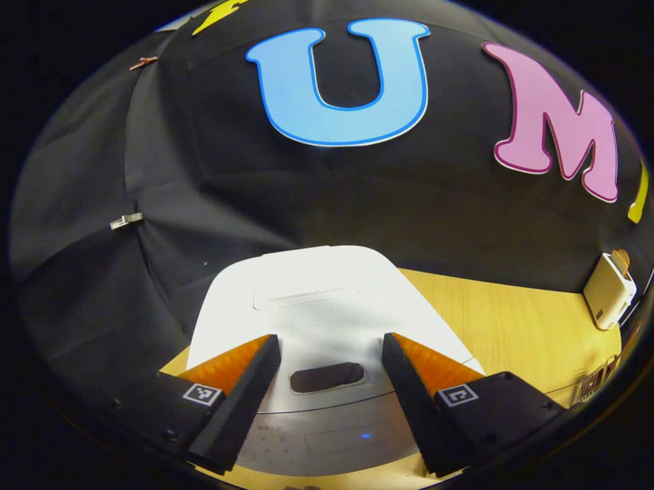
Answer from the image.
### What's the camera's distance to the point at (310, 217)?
19.9 in.

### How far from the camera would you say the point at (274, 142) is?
14.9 in.

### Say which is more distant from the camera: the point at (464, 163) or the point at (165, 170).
The point at (165, 170).

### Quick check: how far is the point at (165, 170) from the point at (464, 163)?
28.7 in.

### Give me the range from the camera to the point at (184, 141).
17.5 in.

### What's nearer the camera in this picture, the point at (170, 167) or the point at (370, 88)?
The point at (370, 88).

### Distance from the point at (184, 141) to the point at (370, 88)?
19.7 in.

